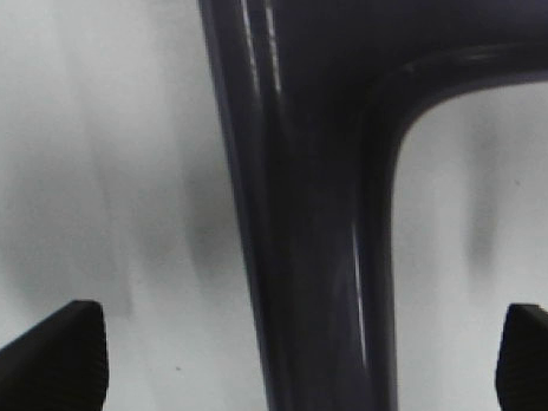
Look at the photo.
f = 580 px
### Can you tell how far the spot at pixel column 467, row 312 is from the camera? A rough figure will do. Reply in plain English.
Its depth is about 0.14 m.

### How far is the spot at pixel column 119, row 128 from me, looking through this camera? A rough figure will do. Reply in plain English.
Its depth is about 0.11 m.

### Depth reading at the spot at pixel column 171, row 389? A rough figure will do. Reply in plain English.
It's about 0.14 m away.

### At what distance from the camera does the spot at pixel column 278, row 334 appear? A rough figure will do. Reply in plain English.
It's about 0.14 m away.

